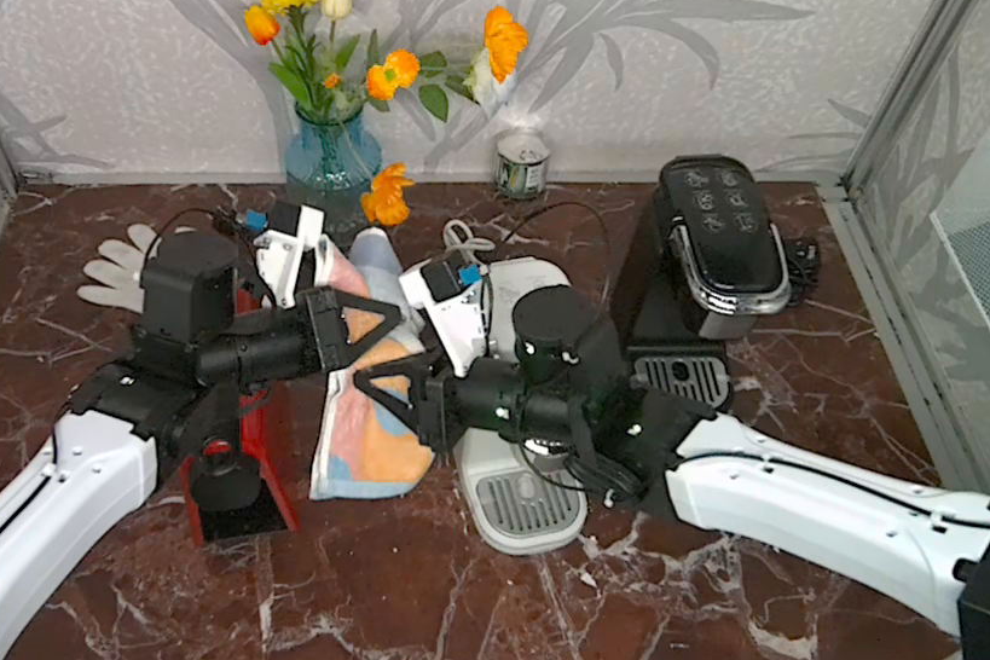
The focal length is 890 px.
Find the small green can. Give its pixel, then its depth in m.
(522, 162), 1.180 m
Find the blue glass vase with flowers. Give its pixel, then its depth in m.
(331, 154), 1.068 m
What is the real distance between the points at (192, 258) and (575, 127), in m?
0.73
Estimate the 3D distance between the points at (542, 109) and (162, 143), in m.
0.52
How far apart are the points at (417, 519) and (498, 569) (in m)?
0.10
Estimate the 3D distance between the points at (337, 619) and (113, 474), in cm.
40.4
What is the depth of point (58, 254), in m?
1.16
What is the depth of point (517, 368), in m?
0.69
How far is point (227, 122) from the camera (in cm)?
120.4
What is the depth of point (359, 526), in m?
0.92
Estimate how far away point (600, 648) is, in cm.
84.5
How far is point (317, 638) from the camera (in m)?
0.85
